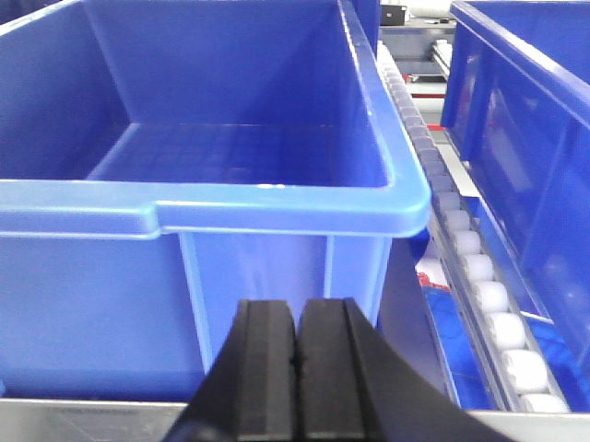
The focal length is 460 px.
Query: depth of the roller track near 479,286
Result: 15.5 in.
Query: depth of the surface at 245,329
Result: 3.9 in.
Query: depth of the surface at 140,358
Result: 10.5 in.
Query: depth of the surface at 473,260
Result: 16.6 in.
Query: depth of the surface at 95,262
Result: 8.7 in.
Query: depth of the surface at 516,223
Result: 16.5 in.
